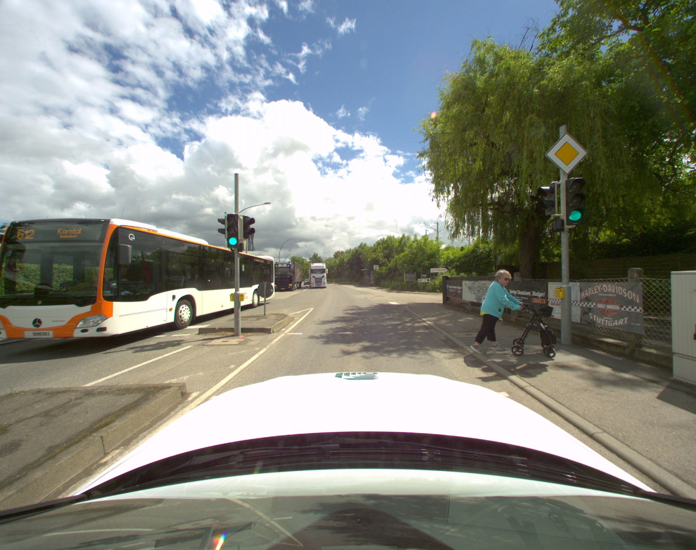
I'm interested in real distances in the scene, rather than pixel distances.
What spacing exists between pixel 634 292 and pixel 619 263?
12.1 metres

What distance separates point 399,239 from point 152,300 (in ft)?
111

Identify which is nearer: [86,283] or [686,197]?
[86,283]

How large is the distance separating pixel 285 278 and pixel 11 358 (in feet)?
93.6

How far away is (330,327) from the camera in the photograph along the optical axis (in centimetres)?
801

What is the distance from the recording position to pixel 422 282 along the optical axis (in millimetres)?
30347

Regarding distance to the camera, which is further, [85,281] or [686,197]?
[686,197]

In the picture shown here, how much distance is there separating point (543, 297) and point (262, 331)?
710cm

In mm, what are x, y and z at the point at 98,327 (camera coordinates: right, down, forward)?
(-5586, 1176, 5728)

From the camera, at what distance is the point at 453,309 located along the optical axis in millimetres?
10777

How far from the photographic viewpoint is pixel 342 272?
74.2 meters

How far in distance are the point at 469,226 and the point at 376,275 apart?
26.6 meters

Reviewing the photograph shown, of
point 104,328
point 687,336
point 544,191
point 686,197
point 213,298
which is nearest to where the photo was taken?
point 687,336

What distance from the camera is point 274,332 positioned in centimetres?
717

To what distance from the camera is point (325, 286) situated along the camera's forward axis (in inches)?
1615

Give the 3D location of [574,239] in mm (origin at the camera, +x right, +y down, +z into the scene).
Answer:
(12541, -1892, 14748)

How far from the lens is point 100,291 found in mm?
5893

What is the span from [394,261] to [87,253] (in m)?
35.7

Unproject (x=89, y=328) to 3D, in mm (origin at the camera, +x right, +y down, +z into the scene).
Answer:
(-5771, 1191, 5706)

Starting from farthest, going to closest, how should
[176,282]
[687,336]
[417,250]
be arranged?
1. [417,250]
2. [176,282]
3. [687,336]

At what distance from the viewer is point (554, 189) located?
510 cm

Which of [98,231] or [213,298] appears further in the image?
[213,298]

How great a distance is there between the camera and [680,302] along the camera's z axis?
10.7ft
